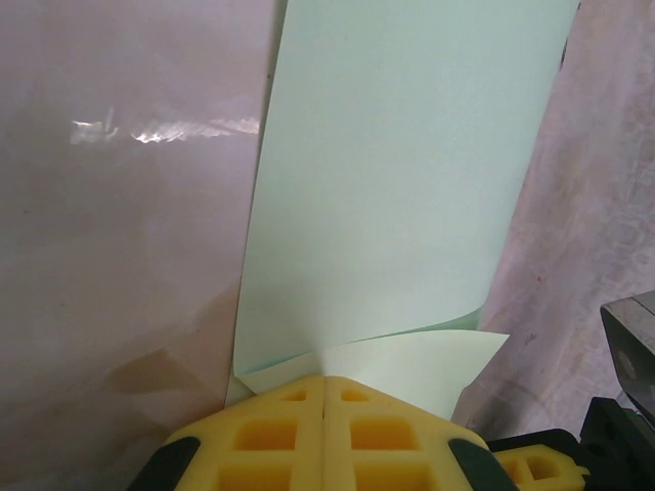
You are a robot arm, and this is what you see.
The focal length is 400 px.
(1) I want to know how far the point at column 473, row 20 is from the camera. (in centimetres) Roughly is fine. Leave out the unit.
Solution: 9
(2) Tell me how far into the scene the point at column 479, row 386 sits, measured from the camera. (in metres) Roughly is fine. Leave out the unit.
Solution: 0.16
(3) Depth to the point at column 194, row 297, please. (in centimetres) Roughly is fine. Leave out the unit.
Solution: 7
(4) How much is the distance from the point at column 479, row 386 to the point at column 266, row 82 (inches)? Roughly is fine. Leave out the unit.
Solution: 6
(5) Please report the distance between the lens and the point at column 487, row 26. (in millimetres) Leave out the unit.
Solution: 98
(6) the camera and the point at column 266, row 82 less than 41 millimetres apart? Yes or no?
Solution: No.
